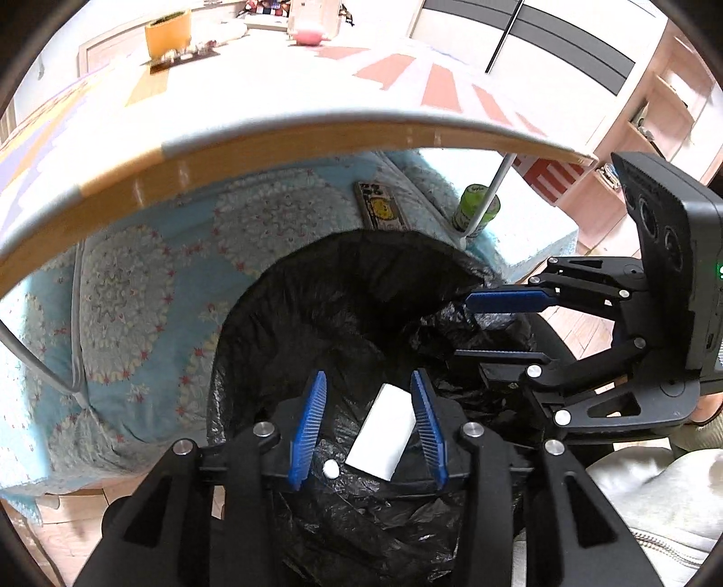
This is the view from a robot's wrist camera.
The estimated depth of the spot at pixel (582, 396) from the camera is 4in.
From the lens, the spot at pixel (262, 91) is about 3in away.
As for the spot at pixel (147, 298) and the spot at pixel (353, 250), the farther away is the spot at pixel (147, 298).
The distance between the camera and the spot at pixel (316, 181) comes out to 17in.
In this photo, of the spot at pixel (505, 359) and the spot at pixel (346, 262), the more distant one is the spot at pixel (346, 262).
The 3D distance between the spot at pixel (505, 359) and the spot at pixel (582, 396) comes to 2in.
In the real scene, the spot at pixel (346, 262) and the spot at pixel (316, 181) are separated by 12in, point to point.
